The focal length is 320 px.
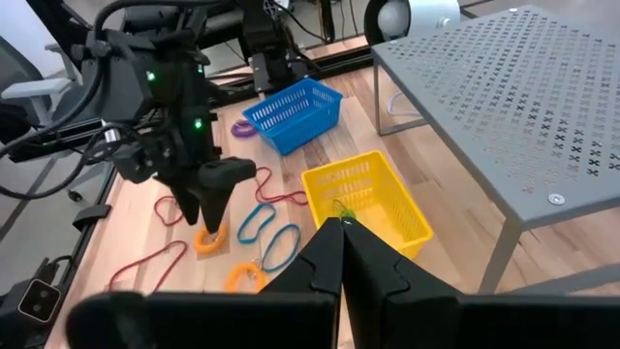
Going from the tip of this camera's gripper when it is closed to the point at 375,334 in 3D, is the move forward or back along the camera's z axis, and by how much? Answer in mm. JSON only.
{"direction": "back", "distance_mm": 44}

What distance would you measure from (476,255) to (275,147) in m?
0.337

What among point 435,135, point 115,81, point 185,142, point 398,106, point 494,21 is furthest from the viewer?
point 398,106

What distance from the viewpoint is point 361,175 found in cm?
44.1

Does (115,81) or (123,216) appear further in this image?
(123,216)

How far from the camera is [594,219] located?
35.9 cm

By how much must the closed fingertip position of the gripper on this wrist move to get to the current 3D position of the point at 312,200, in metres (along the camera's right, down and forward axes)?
(-0.007, 0.014, 0.322)

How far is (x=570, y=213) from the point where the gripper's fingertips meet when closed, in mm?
191

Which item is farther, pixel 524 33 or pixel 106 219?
pixel 106 219

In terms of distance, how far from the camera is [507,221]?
0.737ft

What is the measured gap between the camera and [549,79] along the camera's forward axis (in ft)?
1.008

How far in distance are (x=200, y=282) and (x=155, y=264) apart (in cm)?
8.4

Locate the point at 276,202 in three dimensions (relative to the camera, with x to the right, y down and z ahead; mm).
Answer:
(-50, 38, 476)

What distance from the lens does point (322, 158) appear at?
1.731 feet

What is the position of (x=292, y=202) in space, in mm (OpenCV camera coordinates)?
(-27, 38, 470)

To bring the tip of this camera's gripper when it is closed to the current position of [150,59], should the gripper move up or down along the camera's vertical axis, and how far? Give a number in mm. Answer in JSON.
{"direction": "up", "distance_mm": 124}

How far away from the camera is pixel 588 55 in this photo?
32.4cm

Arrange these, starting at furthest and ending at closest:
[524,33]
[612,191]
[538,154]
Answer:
[524,33] > [538,154] > [612,191]

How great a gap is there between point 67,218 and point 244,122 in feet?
6.050

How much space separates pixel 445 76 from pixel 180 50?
28.5 centimetres

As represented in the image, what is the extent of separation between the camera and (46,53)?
2106 mm

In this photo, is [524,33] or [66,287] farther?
[66,287]

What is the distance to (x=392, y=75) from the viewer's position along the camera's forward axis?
15.15 inches

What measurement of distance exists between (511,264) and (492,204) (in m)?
0.086

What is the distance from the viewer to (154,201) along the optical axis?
0.533 m

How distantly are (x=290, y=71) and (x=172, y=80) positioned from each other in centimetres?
43.9

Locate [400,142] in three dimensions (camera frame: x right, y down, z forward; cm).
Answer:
(15.0, -5.8, 51.9)
